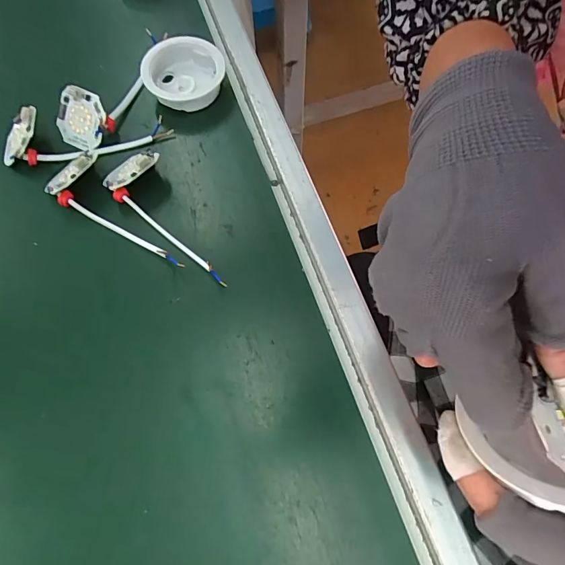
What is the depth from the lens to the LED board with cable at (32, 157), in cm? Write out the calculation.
Edge pixels: (7, 136), (173, 129)
Real size parallel to the image plane ~ 14.0 cm
Size in the image = sqrt((173 - 7)**2 + (136 - 129)**2) = 166 px
Focal length ~ 410 px
Distance from the camera = focal length * real size / size in the image = 410 * 14.0 / 166 = 34.6 cm
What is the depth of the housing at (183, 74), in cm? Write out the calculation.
Edge pixels: (139, 74), (225, 74)
Real size parallel to the image plane ~ 7.7 cm
Size in the image = 225 - 139 = 86 px
Distance from the camera = focal length * real size / size in the image = 410 * 7.7 / 86 = 36.7 cm
